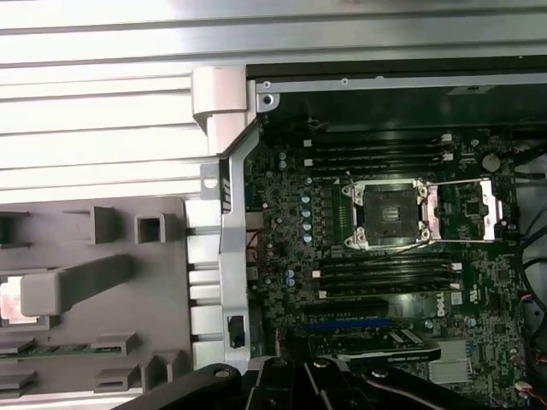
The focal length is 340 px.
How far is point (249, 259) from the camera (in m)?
0.346
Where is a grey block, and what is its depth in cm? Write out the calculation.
Location: (111, 379)
Endpoints: (114, 368), (117, 392)
Size in pixels = √((117 - 114)² + (392 - 368)²) = 24 px
True size ≈ 2.4 cm
Depth = focal length × true size / size in pixels = 340 × 2.4 / 24 = 34.0 cm
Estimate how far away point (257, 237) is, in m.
0.338
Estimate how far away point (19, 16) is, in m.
0.383
